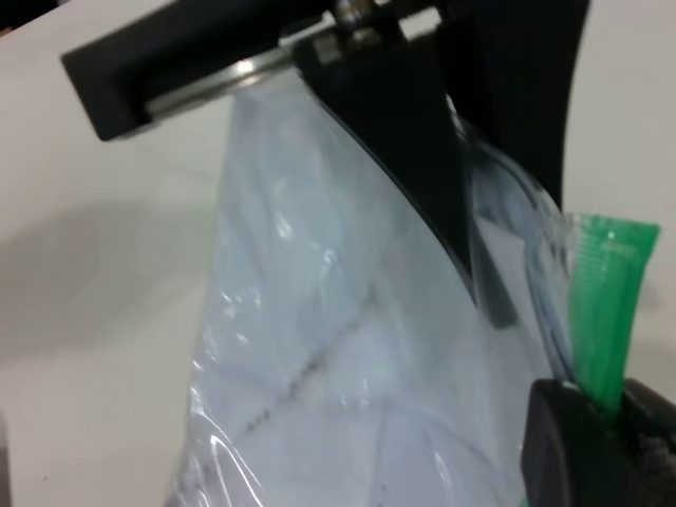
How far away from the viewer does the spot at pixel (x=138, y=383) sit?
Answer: 358 mm.
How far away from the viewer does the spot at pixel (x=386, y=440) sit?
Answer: 287 mm.
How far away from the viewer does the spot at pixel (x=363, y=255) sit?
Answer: 338 mm.
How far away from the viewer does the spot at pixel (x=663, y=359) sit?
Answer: 280 mm.
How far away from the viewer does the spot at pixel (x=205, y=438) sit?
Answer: 321 mm.
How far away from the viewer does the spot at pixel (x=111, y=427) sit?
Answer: 349 mm.
